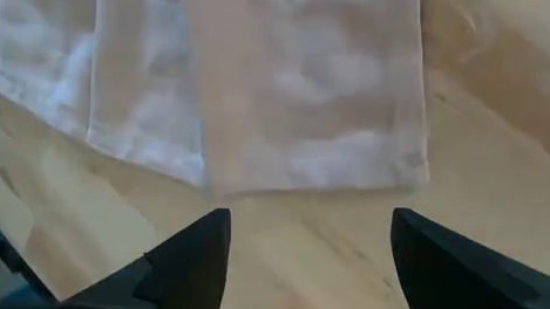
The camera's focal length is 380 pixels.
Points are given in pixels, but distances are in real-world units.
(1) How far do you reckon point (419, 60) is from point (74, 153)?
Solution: Measured in 3D, the distance from point (419, 60) to point (74, 153) is 23.7 cm.
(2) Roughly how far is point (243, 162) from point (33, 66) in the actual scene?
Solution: Point (33, 66) lies at a distance from point (243, 162) of about 18.4 cm.
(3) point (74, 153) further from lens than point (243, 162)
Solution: Yes
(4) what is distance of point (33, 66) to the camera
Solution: Looking through the camera, point (33, 66) is about 27.6 cm away.
